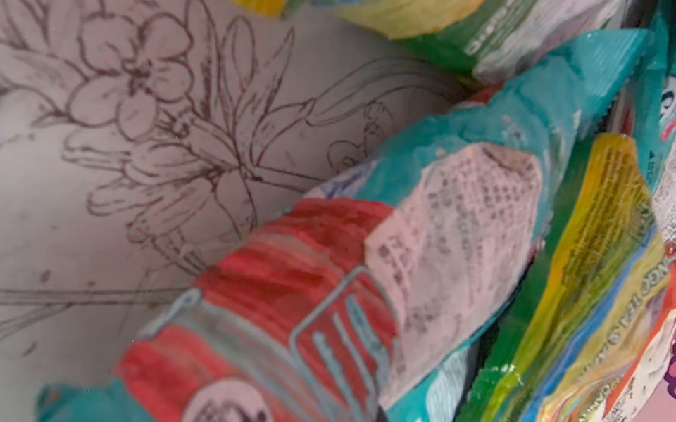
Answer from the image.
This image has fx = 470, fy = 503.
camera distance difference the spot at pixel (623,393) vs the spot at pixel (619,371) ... 199 millimeters.
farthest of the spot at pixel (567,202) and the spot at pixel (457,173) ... The spot at pixel (567,202).
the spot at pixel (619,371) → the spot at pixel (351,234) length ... 128 millimeters.
